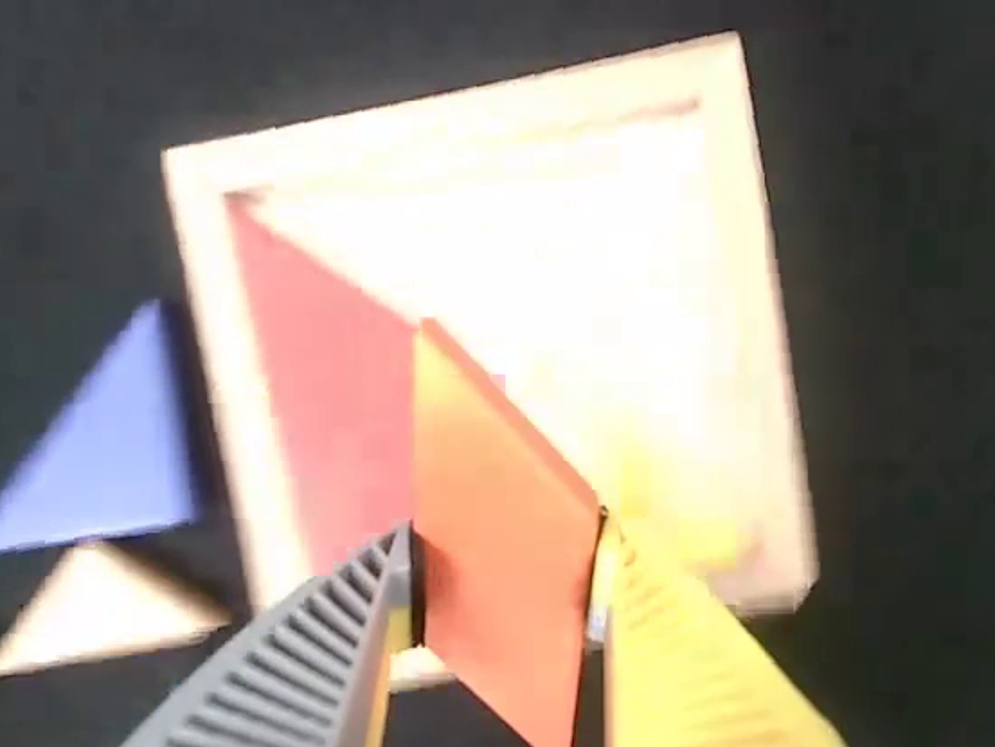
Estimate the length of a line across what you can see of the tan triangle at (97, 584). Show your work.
Physical span ≈ 2.5 cm
Edge pixels: (91, 545), (110, 655)
Span in the image = sqrt((110 - 91)^2 + (655 - 545)^2) = 112 px
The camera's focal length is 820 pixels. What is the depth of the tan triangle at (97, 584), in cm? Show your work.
Depth = focal length * physical span / span in the image = 820 * 2.5 / 112 = 18.3 cm
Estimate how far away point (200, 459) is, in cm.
17.4
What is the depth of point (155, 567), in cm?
17.7
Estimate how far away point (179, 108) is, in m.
0.17
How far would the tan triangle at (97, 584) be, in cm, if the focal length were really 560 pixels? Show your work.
Depth = focal length * physical span / span in the image = 560 * 2.5 / 112 = 12.5 cm
